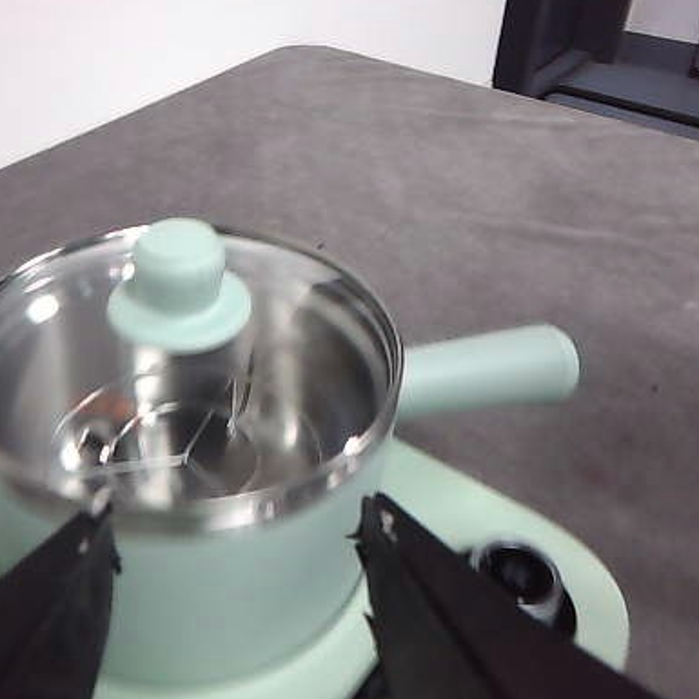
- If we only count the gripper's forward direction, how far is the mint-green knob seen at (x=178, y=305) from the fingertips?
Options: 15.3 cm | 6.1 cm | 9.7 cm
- 15.3 cm
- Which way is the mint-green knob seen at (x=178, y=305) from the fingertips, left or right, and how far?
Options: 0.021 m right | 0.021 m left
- 0.021 m left
